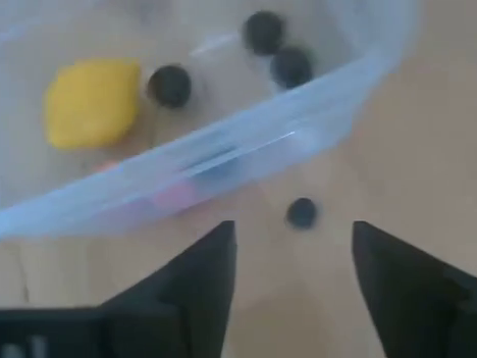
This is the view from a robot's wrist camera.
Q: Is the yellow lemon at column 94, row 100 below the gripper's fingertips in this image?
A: no
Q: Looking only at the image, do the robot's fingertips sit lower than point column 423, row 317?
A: no
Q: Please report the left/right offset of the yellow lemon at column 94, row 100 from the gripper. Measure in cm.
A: left by 11.2 centimeters
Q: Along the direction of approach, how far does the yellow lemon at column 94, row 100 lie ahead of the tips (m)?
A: approximately 0.096 meters
